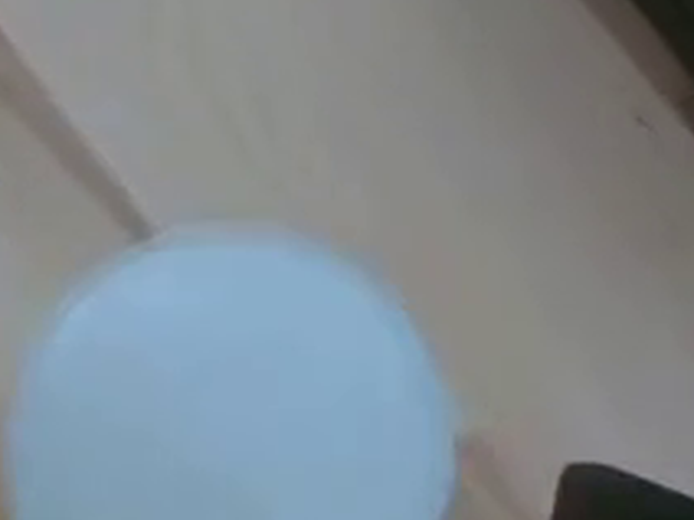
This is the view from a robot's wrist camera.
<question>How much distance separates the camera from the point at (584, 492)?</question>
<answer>0.109 meters</answer>
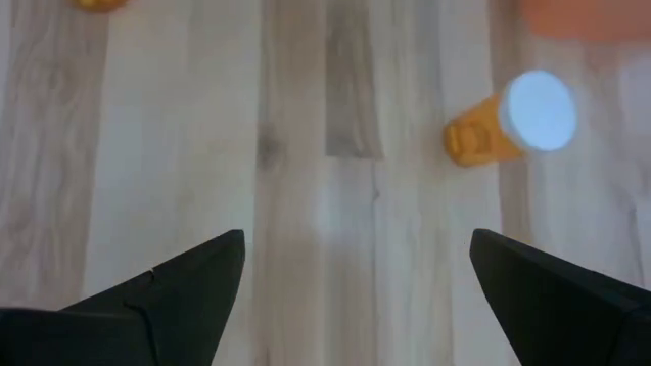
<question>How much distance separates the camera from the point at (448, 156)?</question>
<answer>0.236 meters</answer>
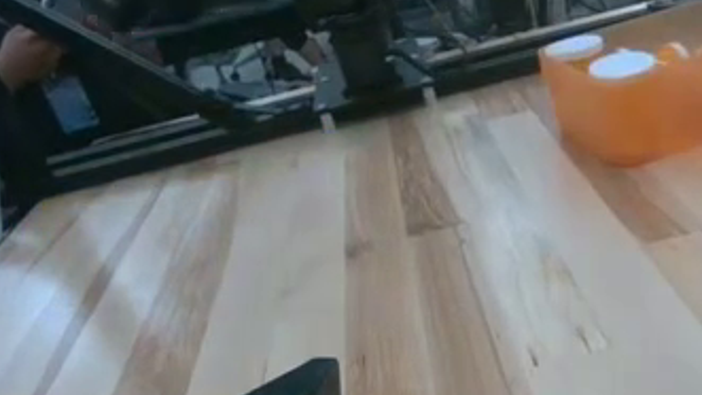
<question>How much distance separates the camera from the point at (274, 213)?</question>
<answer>0.574 meters</answer>
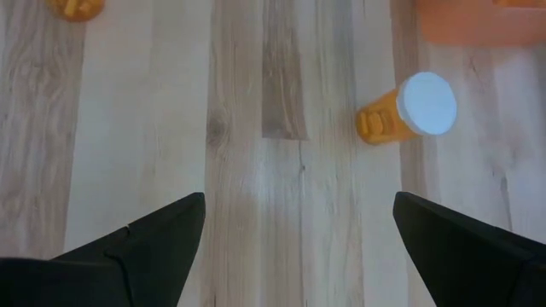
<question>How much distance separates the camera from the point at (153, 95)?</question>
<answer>0.206 meters</answer>
